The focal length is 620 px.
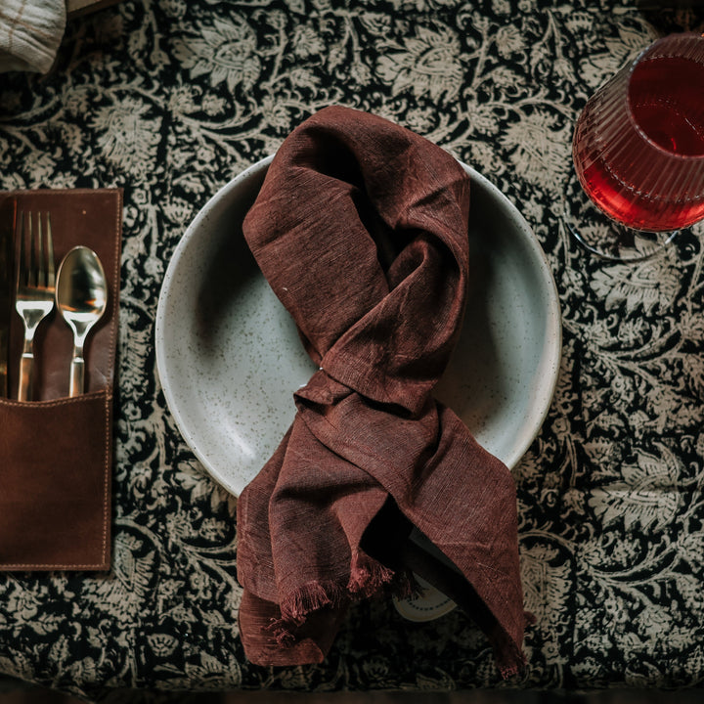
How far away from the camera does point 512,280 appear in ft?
1.51

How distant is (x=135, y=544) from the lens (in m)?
0.49

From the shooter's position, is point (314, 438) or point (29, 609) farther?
point (29, 609)

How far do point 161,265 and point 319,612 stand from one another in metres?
0.30

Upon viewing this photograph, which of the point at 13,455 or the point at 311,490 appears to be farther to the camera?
the point at 13,455

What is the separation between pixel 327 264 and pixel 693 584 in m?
0.39

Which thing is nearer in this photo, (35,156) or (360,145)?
(360,145)

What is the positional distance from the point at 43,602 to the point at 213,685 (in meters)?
0.15

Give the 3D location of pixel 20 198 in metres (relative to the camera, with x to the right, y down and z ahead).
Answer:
(-0.28, -0.13, 0.51)

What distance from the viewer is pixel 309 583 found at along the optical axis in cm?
37

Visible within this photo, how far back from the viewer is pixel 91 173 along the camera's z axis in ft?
1.72

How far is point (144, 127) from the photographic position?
526 millimetres

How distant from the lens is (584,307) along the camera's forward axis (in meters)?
0.51

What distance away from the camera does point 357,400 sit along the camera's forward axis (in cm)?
39

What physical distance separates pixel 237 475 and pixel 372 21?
0.40 metres

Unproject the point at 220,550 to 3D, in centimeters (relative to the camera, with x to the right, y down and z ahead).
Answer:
(-10, 16, 49)

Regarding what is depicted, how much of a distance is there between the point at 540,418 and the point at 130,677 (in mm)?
373

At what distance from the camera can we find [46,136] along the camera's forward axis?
53cm

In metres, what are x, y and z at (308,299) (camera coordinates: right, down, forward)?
(-0.03, -0.03, 0.39)

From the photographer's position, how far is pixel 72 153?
0.53m

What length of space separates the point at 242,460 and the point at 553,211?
322 mm
